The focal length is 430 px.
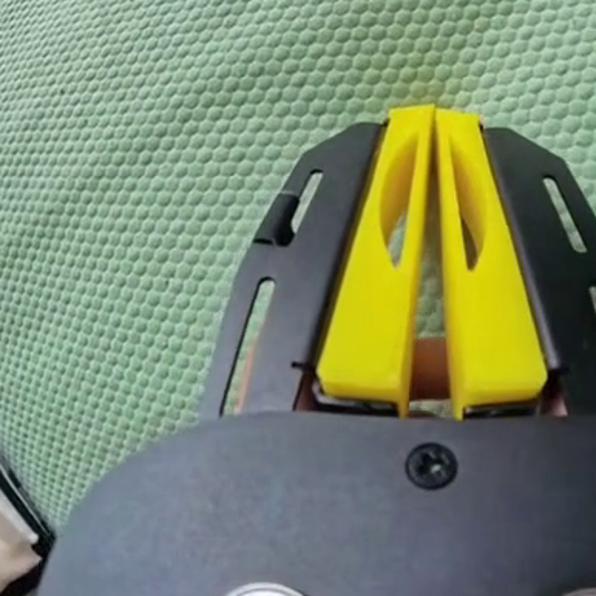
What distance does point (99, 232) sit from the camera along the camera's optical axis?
179 millimetres

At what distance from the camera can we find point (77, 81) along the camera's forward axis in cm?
17.9

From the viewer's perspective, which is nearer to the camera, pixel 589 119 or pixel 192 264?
pixel 589 119

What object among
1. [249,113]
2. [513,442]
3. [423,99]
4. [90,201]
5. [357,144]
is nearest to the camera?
[513,442]

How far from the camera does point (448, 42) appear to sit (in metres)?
0.119

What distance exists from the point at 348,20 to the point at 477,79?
2.10 inches

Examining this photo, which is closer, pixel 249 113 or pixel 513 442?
pixel 513 442

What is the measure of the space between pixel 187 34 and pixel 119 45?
0.038 meters

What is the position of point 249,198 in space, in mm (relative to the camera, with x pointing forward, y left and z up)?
(151, 18, 33)

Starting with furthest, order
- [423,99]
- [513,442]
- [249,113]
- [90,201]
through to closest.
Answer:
[90,201]
[249,113]
[423,99]
[513,442]

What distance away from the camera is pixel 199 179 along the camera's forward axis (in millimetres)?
159

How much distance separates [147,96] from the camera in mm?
165

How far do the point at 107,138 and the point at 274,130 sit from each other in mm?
80

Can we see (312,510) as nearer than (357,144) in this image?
Yes

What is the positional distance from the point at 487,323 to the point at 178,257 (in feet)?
0.400

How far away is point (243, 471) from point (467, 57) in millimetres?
131

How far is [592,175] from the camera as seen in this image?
0.107 metres

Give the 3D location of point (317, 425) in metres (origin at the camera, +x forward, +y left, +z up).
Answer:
(0.063, -0.002, -0.018)

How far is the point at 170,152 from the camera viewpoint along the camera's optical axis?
0.163m

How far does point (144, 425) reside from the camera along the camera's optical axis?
0.179 metres

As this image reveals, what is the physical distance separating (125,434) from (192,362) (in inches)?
2.10

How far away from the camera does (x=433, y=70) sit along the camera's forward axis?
0.403 ft

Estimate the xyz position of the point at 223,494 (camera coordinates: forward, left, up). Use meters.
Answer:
(0.061, 0.012, -0.028)
